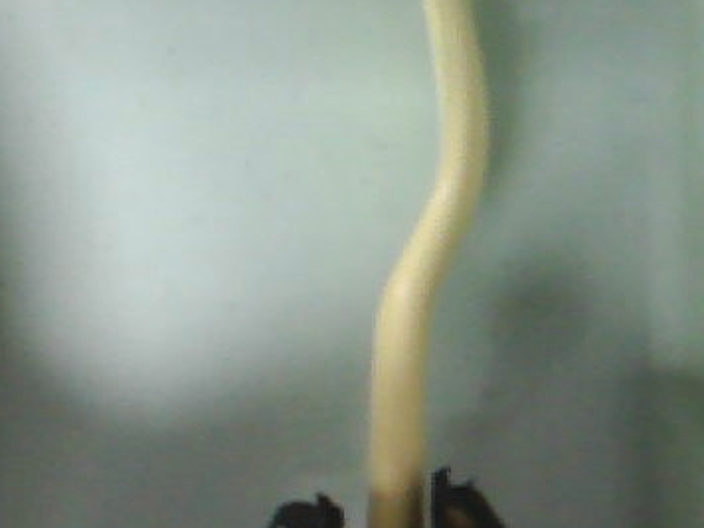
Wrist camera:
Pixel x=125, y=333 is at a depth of 0.137 m.
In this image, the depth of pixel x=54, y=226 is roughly 0.136 m.
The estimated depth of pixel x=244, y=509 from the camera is 0.139 m.
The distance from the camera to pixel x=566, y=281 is 0.140 m.
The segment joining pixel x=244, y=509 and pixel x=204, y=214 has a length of 0.042 m.
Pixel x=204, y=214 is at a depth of 0.137 m.
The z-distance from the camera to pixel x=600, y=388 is 0.140 m.
